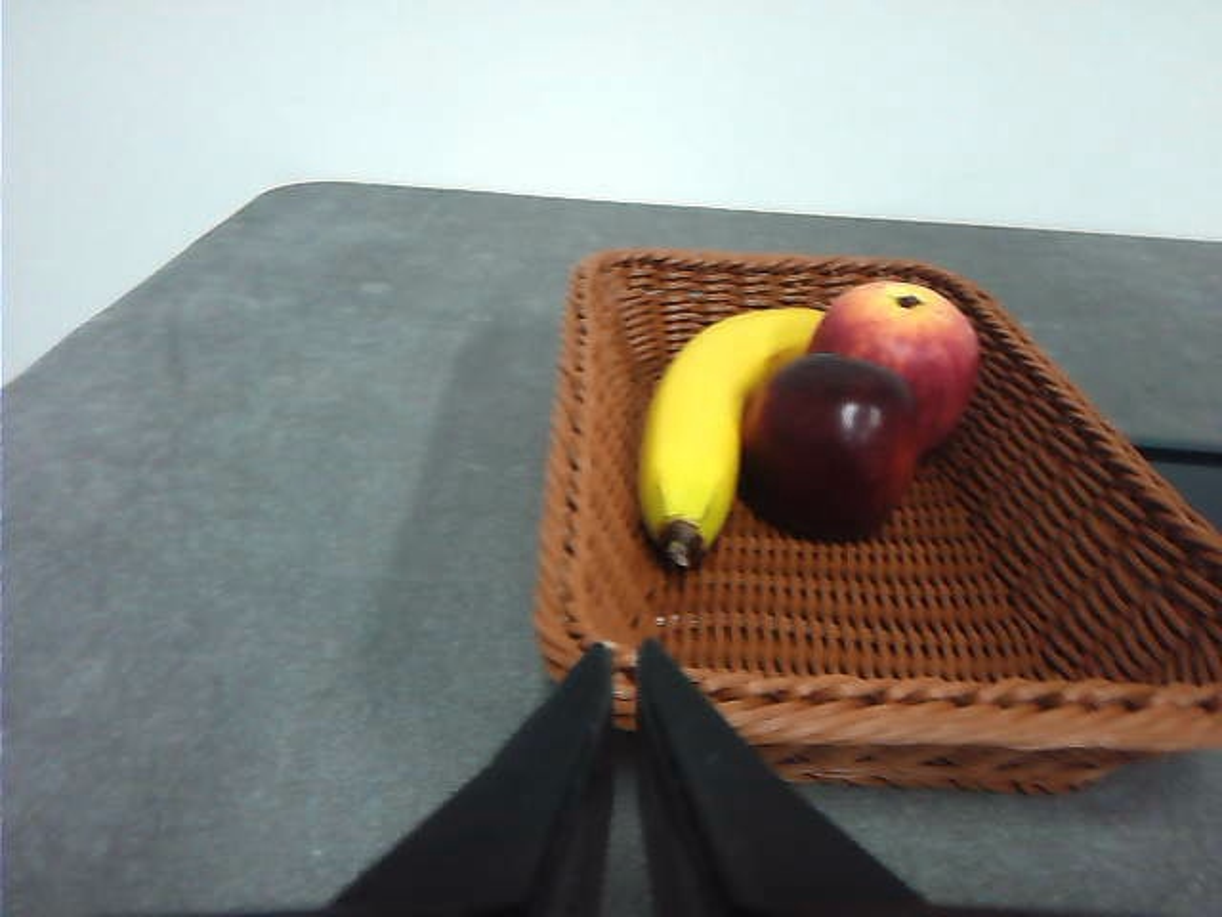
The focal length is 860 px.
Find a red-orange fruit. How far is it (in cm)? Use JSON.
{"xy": [898, 335], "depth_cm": 34.1}
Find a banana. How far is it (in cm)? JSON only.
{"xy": [697, 430], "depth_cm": 31.9}
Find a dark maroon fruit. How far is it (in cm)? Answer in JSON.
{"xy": [831, 446], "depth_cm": 30.7}
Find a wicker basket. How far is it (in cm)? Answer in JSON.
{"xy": [1070, 595], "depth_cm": 28.8}
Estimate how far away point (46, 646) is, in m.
0.281
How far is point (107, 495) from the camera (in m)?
0.349
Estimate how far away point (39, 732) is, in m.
0.253
